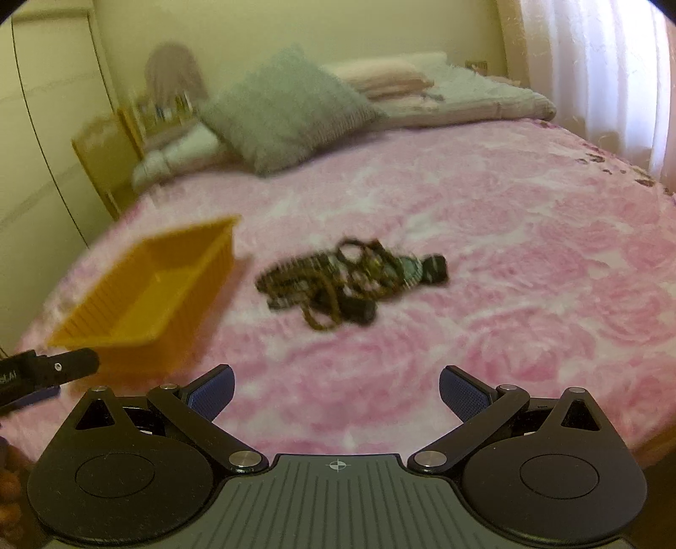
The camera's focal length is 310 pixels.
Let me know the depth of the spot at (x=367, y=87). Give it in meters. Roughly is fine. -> Looks like 0.87 m.
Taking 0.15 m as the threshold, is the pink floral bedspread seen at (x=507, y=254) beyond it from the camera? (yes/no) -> yes
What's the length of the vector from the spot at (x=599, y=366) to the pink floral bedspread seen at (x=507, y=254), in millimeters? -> Best guess: 198 mm.
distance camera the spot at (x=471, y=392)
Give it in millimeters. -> Approximately 98 mm.
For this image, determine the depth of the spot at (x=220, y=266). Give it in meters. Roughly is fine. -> 0.40 m.
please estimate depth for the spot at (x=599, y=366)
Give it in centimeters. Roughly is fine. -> Estimated at 19 cm.
